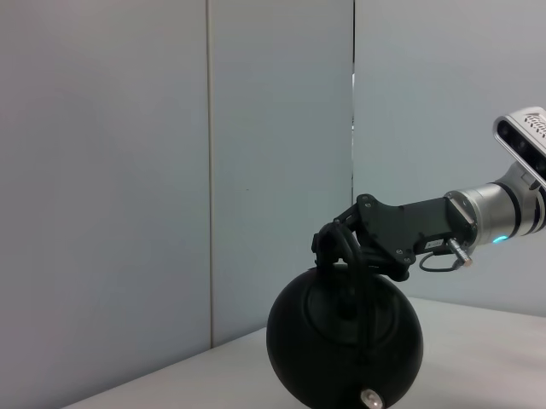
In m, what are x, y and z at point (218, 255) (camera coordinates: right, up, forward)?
(-0.066, -0.067, 0.713)

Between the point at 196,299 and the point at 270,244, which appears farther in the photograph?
the point at 270,244

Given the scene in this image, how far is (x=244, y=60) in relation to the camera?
743mm

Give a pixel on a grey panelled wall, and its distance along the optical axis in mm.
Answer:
(129, 170), 591 mm

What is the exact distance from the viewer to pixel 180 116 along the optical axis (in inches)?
25.53

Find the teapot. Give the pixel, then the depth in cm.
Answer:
(341, 349), 41.6 cm

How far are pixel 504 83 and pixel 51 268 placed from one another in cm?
73.3

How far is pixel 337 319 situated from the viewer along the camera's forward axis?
429mm

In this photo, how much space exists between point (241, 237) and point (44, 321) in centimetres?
30.2

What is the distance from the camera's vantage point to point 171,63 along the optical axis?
634 millimetres

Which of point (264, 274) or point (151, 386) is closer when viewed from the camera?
point (151, 386)

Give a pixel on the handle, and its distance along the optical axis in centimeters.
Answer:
[355,266], 42.5 centimeters

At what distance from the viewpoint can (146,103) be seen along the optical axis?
60.7cm

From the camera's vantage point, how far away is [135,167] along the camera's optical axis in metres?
0.598

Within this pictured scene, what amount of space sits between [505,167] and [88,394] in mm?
705

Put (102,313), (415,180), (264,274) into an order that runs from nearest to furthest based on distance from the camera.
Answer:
(102,313), (264,274), (415,180)

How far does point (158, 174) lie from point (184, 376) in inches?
9.45

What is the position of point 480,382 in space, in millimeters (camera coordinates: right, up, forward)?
(237, -195, 582)

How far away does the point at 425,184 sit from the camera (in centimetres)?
93.8

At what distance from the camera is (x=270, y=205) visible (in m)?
0.803
